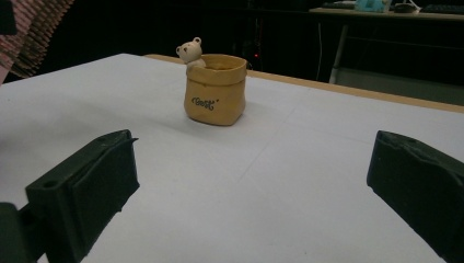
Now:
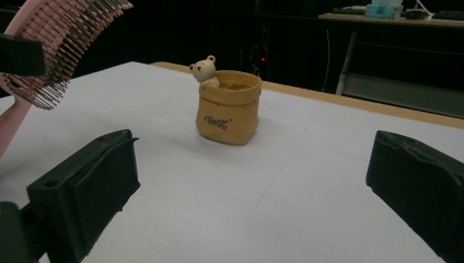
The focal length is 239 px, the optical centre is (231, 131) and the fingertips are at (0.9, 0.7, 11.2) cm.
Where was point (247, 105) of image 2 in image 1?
[233, 86]
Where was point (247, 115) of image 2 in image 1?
[233, 96]
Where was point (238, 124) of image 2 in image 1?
[224, 104]
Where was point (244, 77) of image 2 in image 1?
[231, 60]
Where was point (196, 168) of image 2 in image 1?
[183, 146]
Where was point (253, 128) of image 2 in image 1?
[240, 110]
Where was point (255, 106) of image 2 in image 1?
[241, 87]
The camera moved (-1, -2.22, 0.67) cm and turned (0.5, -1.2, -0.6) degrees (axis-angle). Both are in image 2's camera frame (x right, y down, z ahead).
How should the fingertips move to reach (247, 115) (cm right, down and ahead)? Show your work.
Match in image 1: (233, 96)
Lens distortion: small
With the camera's turn undone = (233, 96) rotated by (-0.5, 1.2, 0.6) degrees = (238, 98)
Disparity in y = 98 - 115 = -17 px
Pixels from centre = 98 - 131 = -33 px
Depth = (focal length * move down - pixels from centre * move ahead) / disparity = (239 * (-2.22) - (-33) * 0.67) / (-17) = (-530.58 - (-22.11)) / (-17) = -508.47 / (-17) = 29.9 cm
Right of the camera = (x - centre x) * depth / focal length = (247 - 231) * 29.9 / 239 = 2.0 cm
Down from the camera = (y - centre y) * depth / focal length = (115 - 131) * 29.9 / 239 = -2.0 cm
From the fingertips = (right, down, depth) - fingertips = (2.0, -2.0, 29.9) - (0.9, 0.7, 11.2) = (1.1, -2.7, 18.7) cm
Between the fingers? no
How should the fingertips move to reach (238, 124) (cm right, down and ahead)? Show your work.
Match in image 1: (224, 104)
Lens distortion: small
With the camera's turn undone = (224, 104) rotated by (-0.5, 1.2, 0.6) degrees = (229, 106)
Disparity in y = 106 - 124 = -18 px
Pixels from centre = 106 - 131 = -25 px
Depth = (focal length * move down - pixels from centre * move ahead) / disparity = (239 * (-2.22) - (-25) * 0.67) / (-18) = (-530.58 - (-16.75)) / (-18) = -513.83 / (-18) = 28.5 cm
Right of the camera = (x - centre x) * depth / focal length = (238 - 231) * 28.5 / 239 = 0.8 cm
Down from the camera = (y - centre y) * depth / focal length = (124 - 131) * 28.5 / 239 = -0.8 cm
From the fingertips = (right, down, depth) - fingertips = (0.8, -0.8, 28.5) - (0.9, 0.7, 11.2) = (-0.1, -1.5, 17.3) cm
Between the fingers? no
